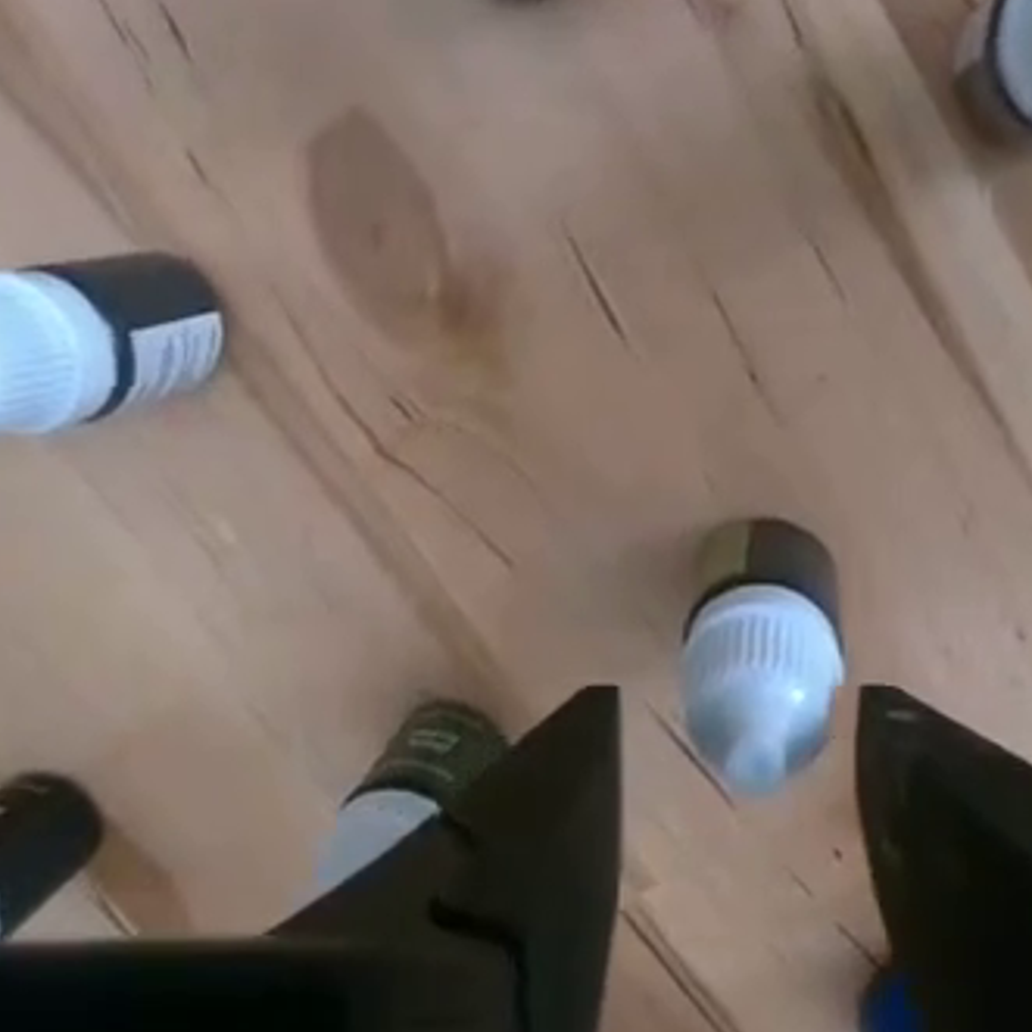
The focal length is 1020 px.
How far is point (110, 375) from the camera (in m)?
0.115
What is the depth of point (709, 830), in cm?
15.4
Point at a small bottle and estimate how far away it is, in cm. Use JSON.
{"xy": [45, 347], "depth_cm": 10.6}
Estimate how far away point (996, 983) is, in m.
0.072
